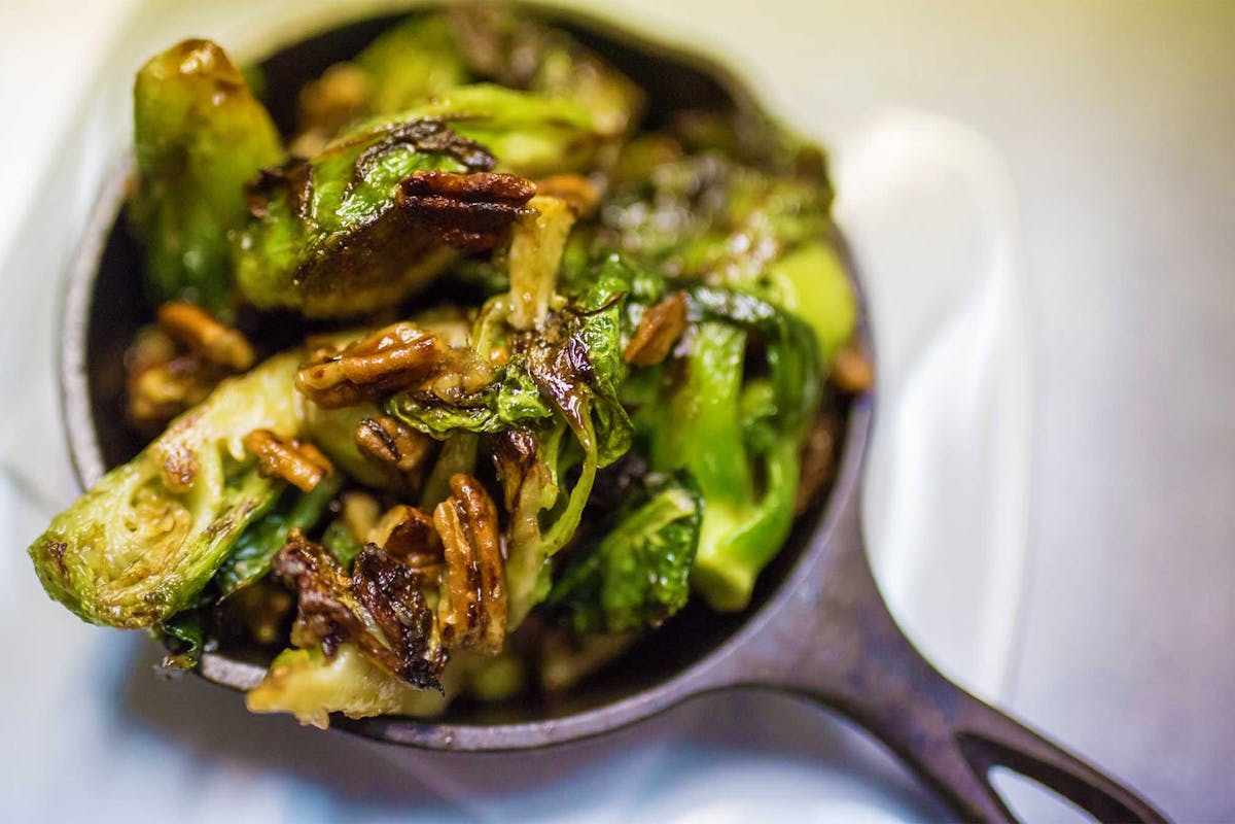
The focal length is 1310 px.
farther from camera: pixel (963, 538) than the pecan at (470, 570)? yes
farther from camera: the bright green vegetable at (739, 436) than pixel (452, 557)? yes
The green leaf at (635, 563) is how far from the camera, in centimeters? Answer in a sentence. Seen from the camera, the green leaf at (635, 563) lies at a depth of 20.8 centimeters.
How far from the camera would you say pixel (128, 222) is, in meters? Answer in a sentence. Seen from the camera, pixel (128, 222) lies at a depth of 0.224 meters.
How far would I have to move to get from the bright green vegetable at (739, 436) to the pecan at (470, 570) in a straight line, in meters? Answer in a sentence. From the bright green vegetable at (739, 436) to the pecan at (470, 570) it is 0.054 meters.
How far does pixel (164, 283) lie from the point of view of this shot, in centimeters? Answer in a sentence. From where the picture was taken, pixel (164, 283) is about 22.5 centimeters away.
